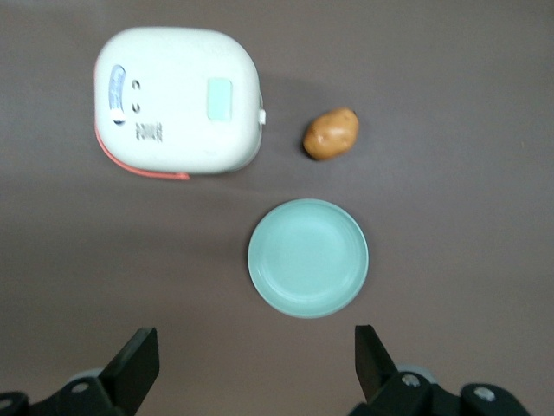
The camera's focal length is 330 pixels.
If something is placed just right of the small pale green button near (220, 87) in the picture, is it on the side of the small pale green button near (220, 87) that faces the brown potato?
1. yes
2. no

1

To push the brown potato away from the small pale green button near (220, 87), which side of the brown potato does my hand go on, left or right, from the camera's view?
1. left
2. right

1

